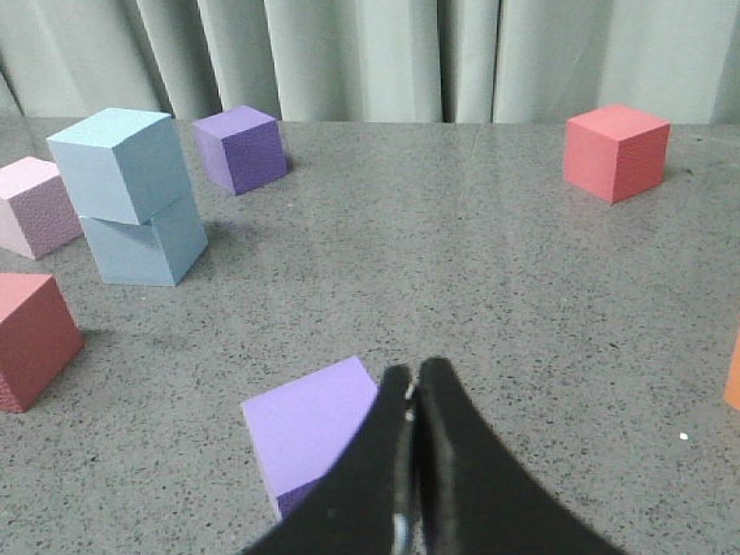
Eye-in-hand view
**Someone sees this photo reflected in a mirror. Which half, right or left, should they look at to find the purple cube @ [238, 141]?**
right

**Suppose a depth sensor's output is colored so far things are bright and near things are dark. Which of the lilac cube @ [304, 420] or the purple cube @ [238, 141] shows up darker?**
the lilac cube

